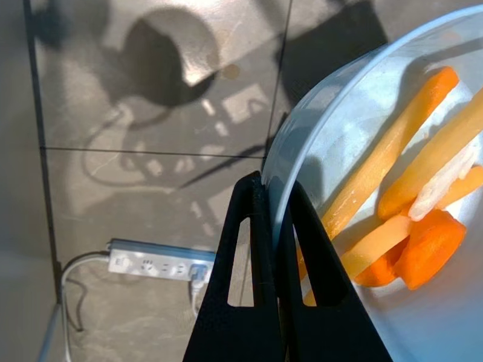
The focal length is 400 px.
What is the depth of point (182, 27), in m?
0.590
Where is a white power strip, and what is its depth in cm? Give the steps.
Location: (140, 258)
Endpoints: (159, 277), (163, 245)
Span in pixels = sqrt((163 - 159)**2 + (277 - 245)**2) = 32 px
Actual span ~ 6.3 cm
Distance from the camera = focal length * actual span / span in pixels = 400 * 6.3 / 32 = 78.8 cm
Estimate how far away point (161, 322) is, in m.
0.853
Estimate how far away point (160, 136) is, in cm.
66.3
